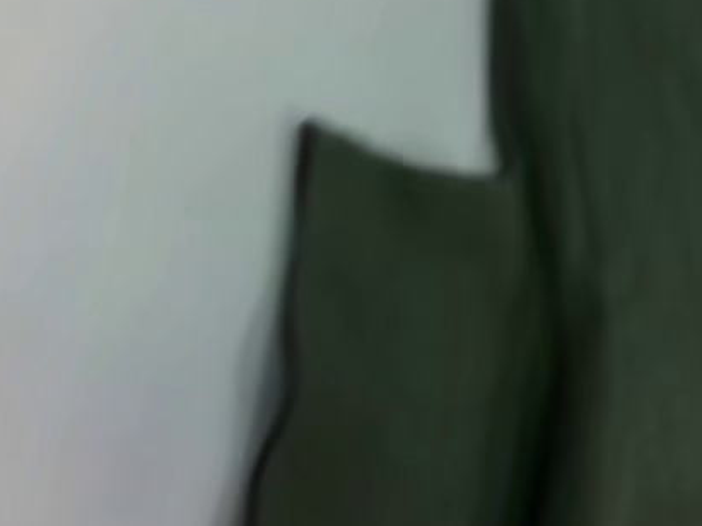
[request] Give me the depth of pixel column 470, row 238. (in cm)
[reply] 31.5 cm
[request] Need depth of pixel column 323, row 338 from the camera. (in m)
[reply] 0.260 m
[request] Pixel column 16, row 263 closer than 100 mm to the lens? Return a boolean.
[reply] False
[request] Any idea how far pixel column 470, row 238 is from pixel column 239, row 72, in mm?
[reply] 92 mm
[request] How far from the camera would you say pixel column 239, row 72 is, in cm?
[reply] 26.3 cm
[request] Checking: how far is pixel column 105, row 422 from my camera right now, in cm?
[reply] 21.1 cm
